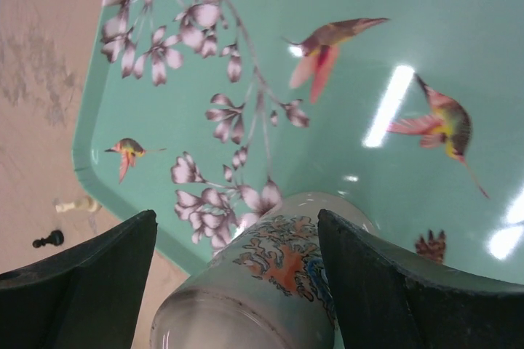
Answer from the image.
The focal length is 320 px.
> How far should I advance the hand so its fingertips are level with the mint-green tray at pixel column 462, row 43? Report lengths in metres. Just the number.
0.097
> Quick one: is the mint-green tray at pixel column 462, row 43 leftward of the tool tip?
No
